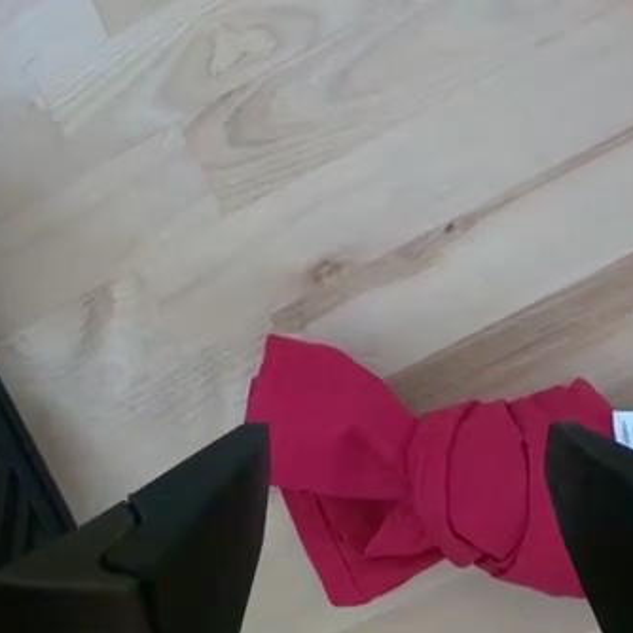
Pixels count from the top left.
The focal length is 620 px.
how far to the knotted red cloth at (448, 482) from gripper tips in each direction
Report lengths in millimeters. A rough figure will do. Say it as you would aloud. right by twenty-two millimetres, down by sixty-seven millimetres, forward by ninety-six millimetres
